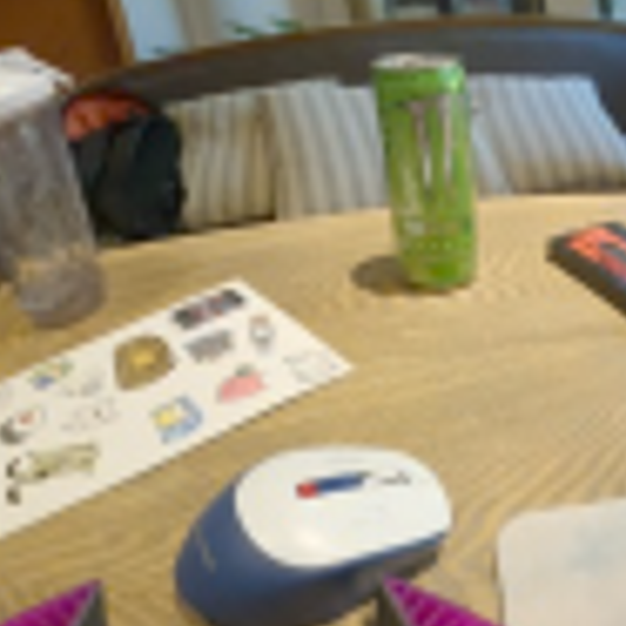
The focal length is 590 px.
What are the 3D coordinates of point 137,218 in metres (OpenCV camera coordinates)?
(-0.327, -0.184, 1.077)

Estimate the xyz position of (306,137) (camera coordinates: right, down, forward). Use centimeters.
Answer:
(-0.6, -34.7, 113.2)

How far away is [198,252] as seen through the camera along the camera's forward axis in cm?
51.3

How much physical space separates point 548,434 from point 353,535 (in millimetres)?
122

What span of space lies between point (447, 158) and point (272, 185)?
2.707 ft

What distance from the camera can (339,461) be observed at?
23.2cm

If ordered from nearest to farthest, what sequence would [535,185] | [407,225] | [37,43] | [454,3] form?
[407,225] < [535,185] < [454,3] < [37,43]

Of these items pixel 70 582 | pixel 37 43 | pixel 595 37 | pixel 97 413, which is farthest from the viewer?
pixel 37 43

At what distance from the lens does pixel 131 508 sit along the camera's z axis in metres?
0.264

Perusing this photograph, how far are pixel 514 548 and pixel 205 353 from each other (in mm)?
227

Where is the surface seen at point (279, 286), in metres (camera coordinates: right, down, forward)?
(-0.024, -0.020, 0.433)

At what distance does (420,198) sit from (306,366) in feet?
0.419

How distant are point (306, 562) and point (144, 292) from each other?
12.52 inches

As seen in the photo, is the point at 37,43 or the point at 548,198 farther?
the point at 37,43

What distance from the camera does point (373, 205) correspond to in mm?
1067

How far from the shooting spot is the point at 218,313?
41.1 centimetres

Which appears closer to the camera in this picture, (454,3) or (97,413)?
(97,413)

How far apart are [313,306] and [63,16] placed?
9.291ft

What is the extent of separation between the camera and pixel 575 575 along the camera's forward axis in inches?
7.82

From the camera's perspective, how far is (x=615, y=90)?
126.1cm

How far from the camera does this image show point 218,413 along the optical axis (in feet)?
1.038

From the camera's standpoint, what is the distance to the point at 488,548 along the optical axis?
220 mm

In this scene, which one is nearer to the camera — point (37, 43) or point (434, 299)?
point (434, 299)
